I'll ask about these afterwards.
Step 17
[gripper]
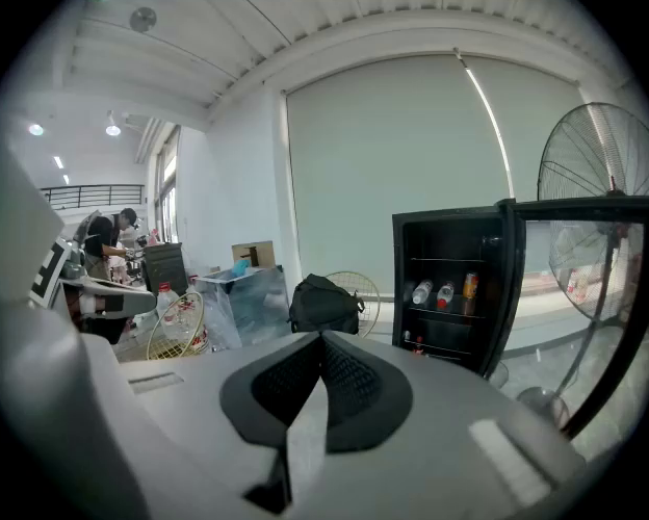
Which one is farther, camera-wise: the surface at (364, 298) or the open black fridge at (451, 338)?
The surface at (364, 298) is further away.
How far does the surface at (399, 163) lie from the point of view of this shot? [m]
The camera is 0.96 meters from the surface at (399, 163).
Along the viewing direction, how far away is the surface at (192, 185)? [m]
About 1.74 meters.
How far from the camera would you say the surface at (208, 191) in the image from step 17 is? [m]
Roughly 1.58 meters.
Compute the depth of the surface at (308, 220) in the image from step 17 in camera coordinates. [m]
The camera is 1.36 meters from the surface at (308, 220) in the image from step 17.
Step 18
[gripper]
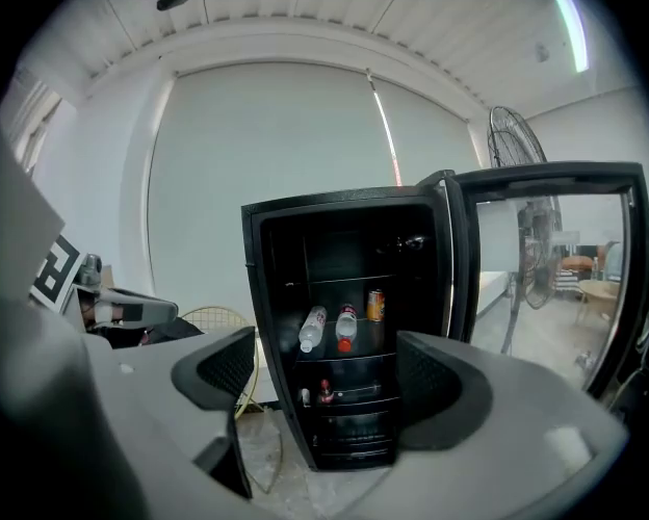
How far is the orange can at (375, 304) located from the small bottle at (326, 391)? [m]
Just about 0.42 meters.
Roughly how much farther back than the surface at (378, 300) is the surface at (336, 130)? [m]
Looks like 0.35 meters.
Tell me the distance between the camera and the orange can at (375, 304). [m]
That's 0.53 meters.
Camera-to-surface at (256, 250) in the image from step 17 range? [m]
1.33 meters.
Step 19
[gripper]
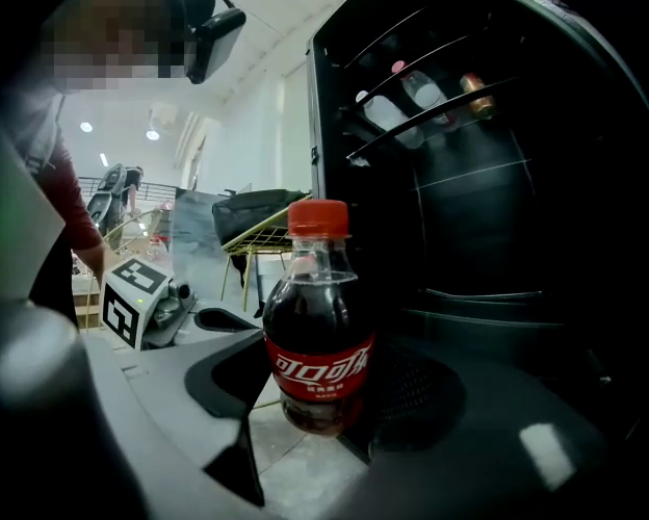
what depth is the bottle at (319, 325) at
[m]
Somewhere near 0.06 meters.
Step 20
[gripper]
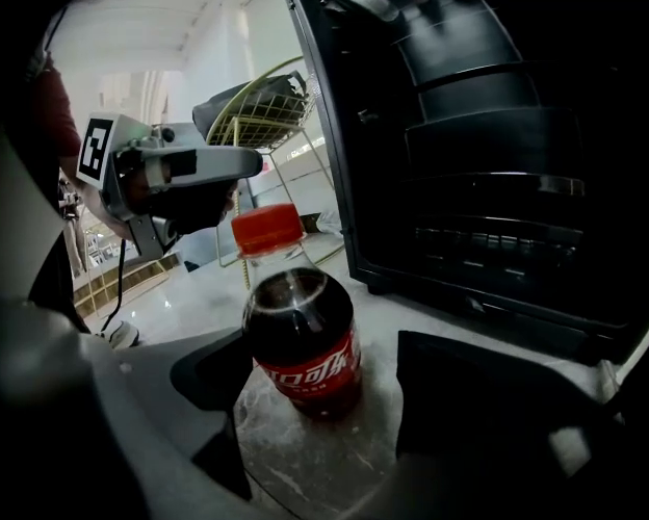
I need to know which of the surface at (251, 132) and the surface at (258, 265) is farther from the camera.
The surface at (251, 132) is the more distant one.
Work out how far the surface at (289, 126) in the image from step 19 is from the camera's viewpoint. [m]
Roughly 1.19 meters.
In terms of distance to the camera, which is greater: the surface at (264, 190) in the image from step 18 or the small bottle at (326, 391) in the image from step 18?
Probably the surface at (264, 190) in the image from step 18.
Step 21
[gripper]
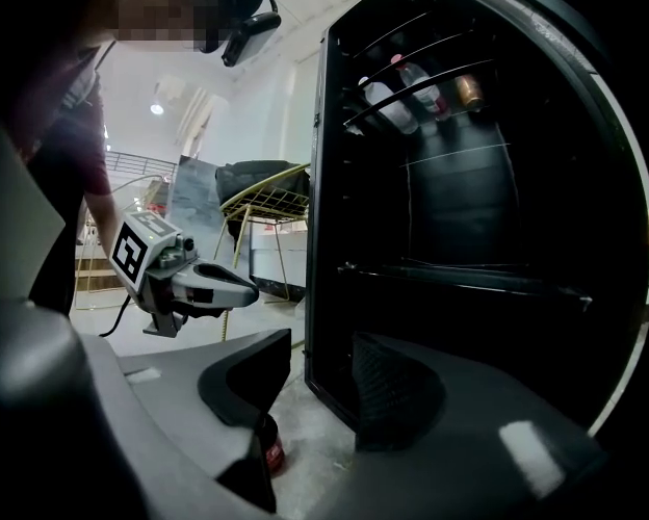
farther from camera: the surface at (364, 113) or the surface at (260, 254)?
The surface at (260, 254) is deeper.
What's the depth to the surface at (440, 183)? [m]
0.33 meters.
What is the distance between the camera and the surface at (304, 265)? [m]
The camera is 0.83 meters from the surface at (304, 265).
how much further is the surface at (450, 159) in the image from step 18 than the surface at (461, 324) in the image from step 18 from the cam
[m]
Roughly 0.94 meters.
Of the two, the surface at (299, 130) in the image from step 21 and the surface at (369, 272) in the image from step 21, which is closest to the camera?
The surface at (369, 272) in the image from step 21 is the nearer one.
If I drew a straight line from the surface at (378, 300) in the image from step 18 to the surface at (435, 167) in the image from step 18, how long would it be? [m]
1.36 meters or so.
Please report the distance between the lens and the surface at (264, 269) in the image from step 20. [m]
It's 0.10 meters away.
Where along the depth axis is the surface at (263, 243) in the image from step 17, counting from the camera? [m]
That's 1.31 meters.
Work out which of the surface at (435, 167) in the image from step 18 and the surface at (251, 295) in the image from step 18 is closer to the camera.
The surface at (251, 295) in the image from step 18, it seems.
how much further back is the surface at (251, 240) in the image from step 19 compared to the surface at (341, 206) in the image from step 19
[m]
0.34 meters.
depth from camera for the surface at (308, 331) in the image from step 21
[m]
Somewhere near 0.25 meters.
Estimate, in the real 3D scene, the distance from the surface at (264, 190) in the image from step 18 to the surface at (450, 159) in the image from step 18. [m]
It's about 1.70 meters.
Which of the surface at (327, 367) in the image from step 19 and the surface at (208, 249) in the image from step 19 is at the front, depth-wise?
The surface at (327, 367) in the image from step 19 is in front.
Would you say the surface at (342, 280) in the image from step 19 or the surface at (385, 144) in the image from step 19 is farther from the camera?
The surface at (385, 144) in the image from step 19 is the more distant one.
